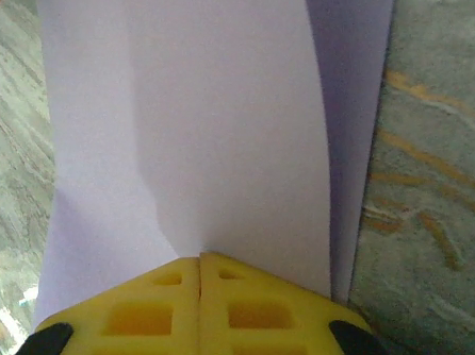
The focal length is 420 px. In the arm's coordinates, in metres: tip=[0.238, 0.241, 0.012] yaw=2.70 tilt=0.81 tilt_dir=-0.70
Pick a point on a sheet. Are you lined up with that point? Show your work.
Sheet: at (195, 75)
Going straight down, the gripper lands at: (207, 272)
Gap right in the picture ≈ 0.000 m
Gap up in the picture ≈ 0.045 m
Picture right, in the arm's axes = (cos(yaw), sin(yaw)) = (cos(2.70), sin(2.70)) = (-0.904, 0.427)
Picture up, in the arm's axes = (-sin(yaw), cos(yaw)) = (-0.427, -0.904)
Move = gap right · picture right + gap up · picture up = 0.000 · (-0.904, 0.427) + 0.045 · (-0.427, -0.904) = (-0.019, -0.041) m
New position = tip + move = (0.238, 0.241) + (-0.019, -0.041) = (0.219, 0.200) m
Distance to move = √((-0.019)² + (-0.041)²) = 0.045 m
Lined up (within 0.02 m)? 0.045 ≥ 0.02, so no
